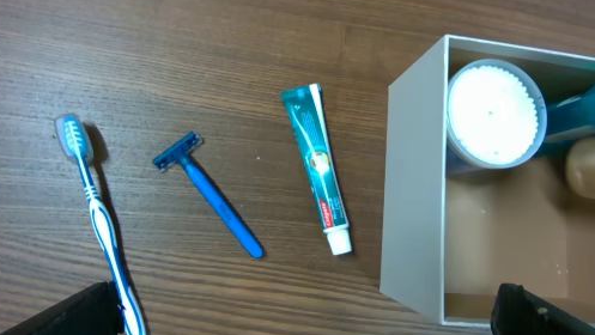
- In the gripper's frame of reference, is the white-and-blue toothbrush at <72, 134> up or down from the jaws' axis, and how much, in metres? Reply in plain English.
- Move the gripper 0.033 metres down.
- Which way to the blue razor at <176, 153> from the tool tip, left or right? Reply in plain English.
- Left, I think.
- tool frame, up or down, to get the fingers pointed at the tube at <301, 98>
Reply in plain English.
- Move down.
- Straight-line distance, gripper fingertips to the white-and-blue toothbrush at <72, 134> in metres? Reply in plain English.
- approx 0.262 metres
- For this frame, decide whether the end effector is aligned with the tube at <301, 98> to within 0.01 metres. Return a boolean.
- False
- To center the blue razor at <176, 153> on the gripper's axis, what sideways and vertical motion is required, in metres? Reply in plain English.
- It's 0.103 metres left and 0.054 metres down.
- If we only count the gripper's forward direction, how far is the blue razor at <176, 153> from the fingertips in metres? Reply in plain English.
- That'd be 0.207 metres.
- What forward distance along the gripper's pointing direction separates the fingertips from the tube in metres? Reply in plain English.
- That'd be 0.252 metres.
